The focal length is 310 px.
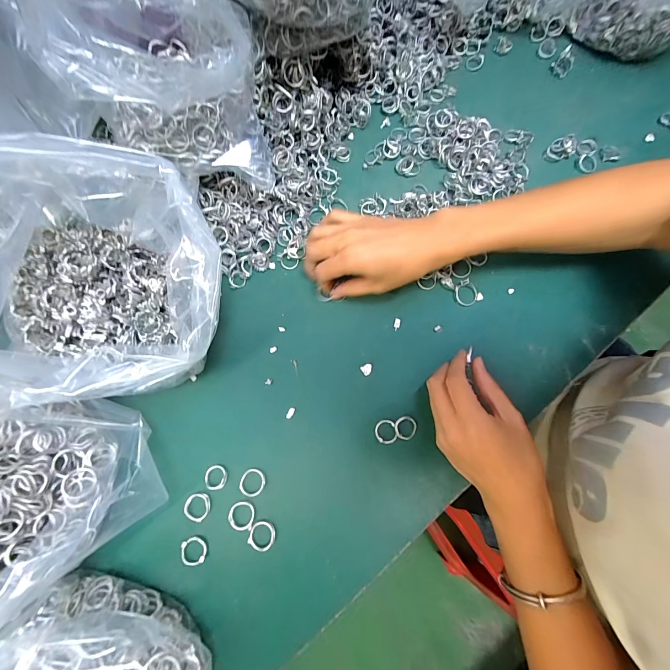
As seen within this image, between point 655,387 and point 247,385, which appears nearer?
point 655,387

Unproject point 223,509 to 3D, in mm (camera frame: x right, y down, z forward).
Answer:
(-98, 153, 282)

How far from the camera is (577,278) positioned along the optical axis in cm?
33.3

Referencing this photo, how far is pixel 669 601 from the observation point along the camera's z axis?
0.15 metres

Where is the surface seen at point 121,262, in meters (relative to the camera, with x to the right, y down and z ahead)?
(-0.189, -0.064, 0.276)

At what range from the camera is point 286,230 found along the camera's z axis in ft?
1.14

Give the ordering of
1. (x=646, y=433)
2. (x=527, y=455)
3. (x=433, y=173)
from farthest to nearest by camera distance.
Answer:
(x=433, y=173) → (x=527, y=455) → (x=646, y=433)

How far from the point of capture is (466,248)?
0.26 metres

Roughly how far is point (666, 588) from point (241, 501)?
0.901 feet

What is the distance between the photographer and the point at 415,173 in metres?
0.38

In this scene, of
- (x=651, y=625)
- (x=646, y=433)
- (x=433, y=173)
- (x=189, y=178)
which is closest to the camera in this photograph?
(x=651, y=625)

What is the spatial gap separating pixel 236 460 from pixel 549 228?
0.34 meters

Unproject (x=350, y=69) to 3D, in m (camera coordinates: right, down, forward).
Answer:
(0.019, -0.320, 0.369)

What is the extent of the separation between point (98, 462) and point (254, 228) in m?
0.26

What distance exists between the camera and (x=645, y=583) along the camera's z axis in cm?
16.4

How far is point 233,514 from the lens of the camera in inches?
10.97

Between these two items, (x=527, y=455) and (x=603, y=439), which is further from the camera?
(x=527, y=455)

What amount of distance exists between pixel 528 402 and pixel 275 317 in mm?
260

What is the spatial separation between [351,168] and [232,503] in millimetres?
381

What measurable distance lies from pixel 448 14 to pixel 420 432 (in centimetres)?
51.5

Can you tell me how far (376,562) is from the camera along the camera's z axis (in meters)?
0.27

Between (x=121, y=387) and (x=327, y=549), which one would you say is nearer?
(x=121, y=387)

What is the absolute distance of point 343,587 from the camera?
26.4 cm
